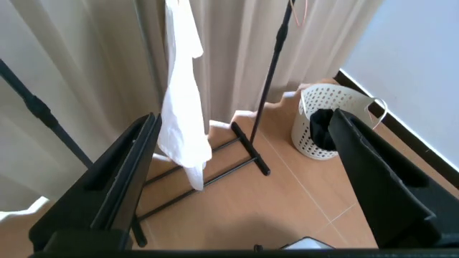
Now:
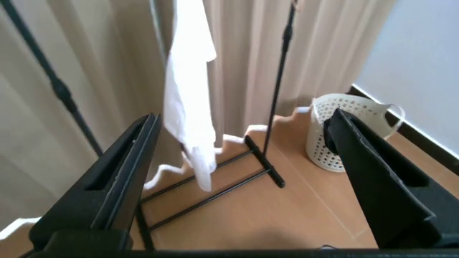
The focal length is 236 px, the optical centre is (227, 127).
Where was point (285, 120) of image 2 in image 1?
[272, 106]
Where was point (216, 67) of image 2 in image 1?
[203, 60]
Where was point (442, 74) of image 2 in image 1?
[426, 67]
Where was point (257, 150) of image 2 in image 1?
[243, 137]
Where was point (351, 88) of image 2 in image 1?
[338, 72]
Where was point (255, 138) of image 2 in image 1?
[242, 125]
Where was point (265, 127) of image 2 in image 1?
[252, 113]
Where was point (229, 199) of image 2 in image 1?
[216, 188]
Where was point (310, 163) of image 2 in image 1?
[295, 151]
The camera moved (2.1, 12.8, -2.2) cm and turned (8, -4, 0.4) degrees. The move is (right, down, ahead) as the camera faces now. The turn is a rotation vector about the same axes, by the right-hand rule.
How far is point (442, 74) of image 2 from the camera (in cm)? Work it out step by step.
Same point in image 1: (426, 67)
Lens distortion: small
Without the rotation = (426, 67) rotated by (-8, 4, -0.4) degrees = (450, 97)
Disparity in y = 97 − 74 = 23 px
Pixels from centre = 97 − 127 = -30 px
Depth = (focal length × move down − pixels from centre × move ahead) / disparity = (236 × 12.8 − (-30) × (-2.2)) / 23 = (3020.8 − 66) / 23 = 2954.8 / 23 = 128.5 cm
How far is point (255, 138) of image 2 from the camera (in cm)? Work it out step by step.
Same point in image 1: (242, 125)
Lens distortion: small
Without the rotation = (242, 125) rotated by (-8, 4, -0.4) degrees = (259, 158)
Disparity in y = 158 − 138 = 20 px
Pixels from centre = 158 − 127 = 31 px
Depth = (focal length × move down − pixels from centre × move ahead) / disparity = (236 × 12.8 − 31 × (-2.2)) / 20 = (3020.8 − (-68.2)) / 20 = 3089 / 20 = 154.4 cm
